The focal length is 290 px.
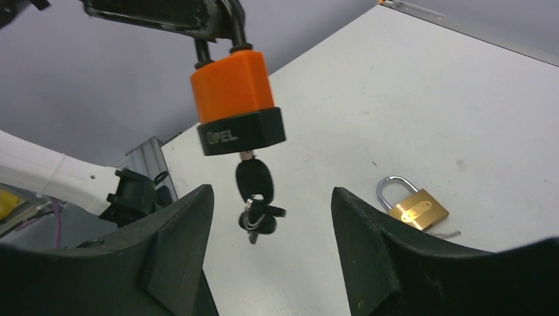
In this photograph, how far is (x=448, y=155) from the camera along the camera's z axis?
1.509 ft

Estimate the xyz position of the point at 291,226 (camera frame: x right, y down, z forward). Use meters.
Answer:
(0.024, 0.115, 0.480)

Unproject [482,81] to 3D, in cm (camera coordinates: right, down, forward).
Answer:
(37.9, -14.2, 52.4)

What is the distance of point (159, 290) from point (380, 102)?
56.9 cm

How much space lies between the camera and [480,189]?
0.413 m

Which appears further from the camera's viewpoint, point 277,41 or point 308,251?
point 277,41

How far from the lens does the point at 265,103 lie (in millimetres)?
121

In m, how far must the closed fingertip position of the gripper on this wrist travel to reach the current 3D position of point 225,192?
0.437

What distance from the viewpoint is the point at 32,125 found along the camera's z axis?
0.604m

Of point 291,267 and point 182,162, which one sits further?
point 182,162

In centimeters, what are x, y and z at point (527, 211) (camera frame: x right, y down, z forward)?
(33.4, 7.2, 37.8)

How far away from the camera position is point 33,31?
51.3cm

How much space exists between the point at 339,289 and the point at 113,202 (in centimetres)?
36.0

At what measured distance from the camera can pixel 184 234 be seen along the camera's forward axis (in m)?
0.104

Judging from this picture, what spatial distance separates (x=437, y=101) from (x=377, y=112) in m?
0.108

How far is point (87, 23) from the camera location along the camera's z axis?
1.784ft

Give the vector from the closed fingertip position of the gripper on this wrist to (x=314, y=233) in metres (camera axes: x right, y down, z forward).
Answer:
(0.062, 0.104, 0.310)

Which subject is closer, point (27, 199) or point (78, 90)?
point (78, 90)

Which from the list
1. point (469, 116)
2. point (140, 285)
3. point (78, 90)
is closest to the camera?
point (140, 285)

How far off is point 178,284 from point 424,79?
0.610m

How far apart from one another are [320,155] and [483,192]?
26.2 cm

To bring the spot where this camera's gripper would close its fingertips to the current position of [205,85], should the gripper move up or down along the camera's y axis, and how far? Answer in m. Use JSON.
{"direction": "up", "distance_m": 0.050}

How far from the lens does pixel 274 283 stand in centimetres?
43.4

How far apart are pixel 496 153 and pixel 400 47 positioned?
33.0cm

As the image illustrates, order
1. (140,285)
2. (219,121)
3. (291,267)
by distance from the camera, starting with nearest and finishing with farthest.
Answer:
(140,285) < (219,121) < (291,267)

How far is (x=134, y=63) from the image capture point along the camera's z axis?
0.626 meters

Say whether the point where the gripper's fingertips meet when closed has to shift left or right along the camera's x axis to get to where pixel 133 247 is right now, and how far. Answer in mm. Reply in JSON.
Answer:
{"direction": "left", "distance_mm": 33}
